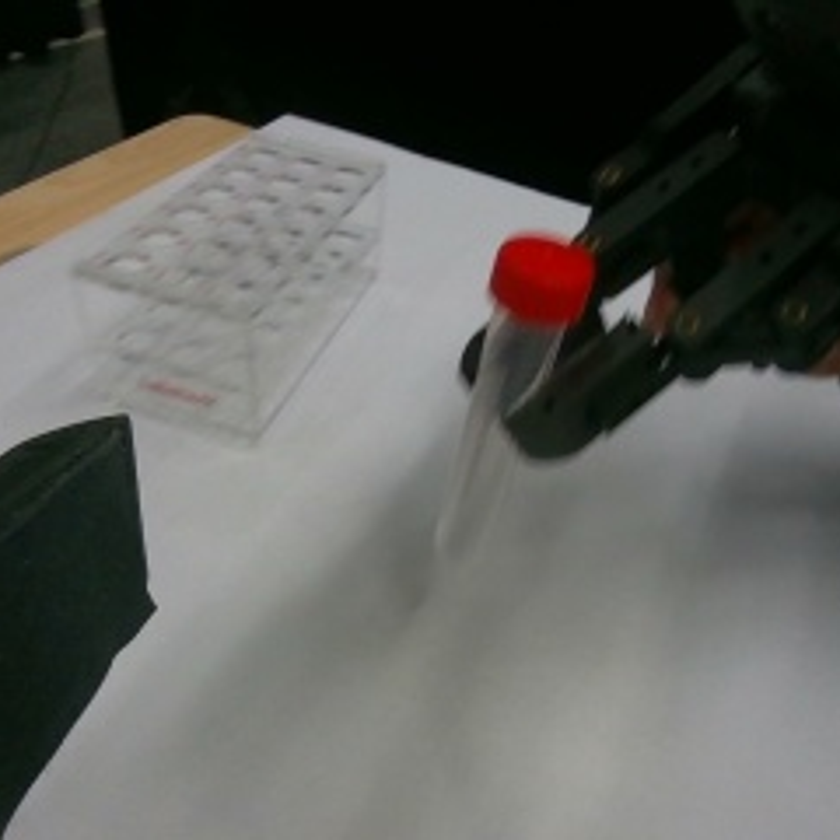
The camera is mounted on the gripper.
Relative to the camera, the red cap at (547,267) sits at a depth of 15.6 centimeters.
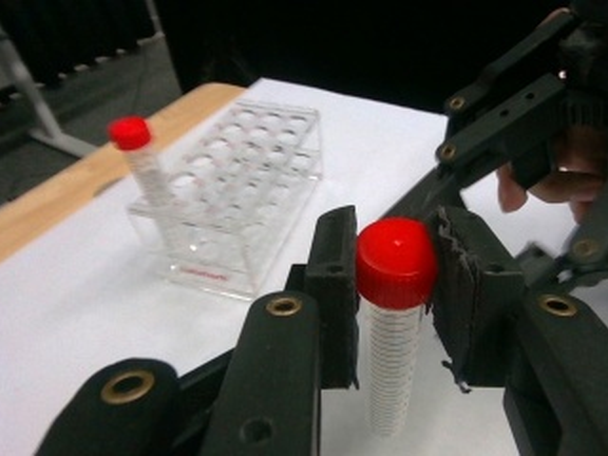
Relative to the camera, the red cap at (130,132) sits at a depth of 23.0 centimeters.
